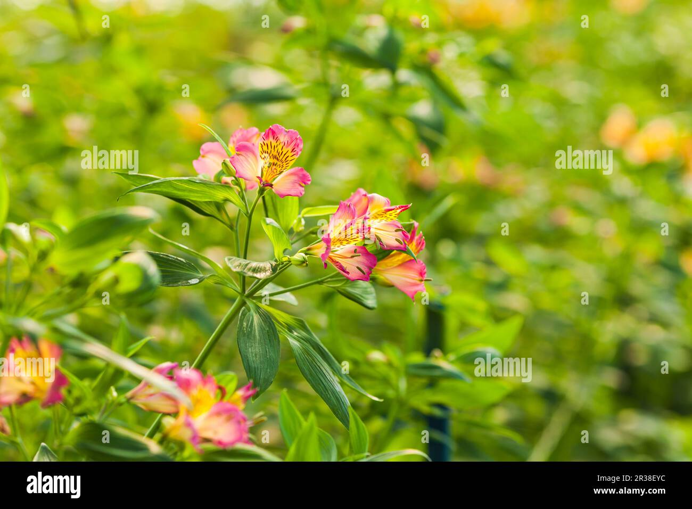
A grasp on the narrow green leaf located at (190, 190) requires a jaw opening of about 19 mm.
Measured along its longest side, the larger of the yellow and pink flower located at (202, 410) and the flower cluster located at (346, 219) is the flower cluster.
Between the green leaf located at (127, 366) and the flower cluster located at (346, 219), the nearer to the camera turns out to be the green leaf.
Depth comparison of the yellow and pink flower located at (202, 410) and the blue garden stake located at (434, 421): the farther is the blue garden stake.
The image puts the narrow green leaf located at (190, 190) at a depth of 760 mm.
The actual length of the green leaf located at (127, 366) is close to 99 mm.
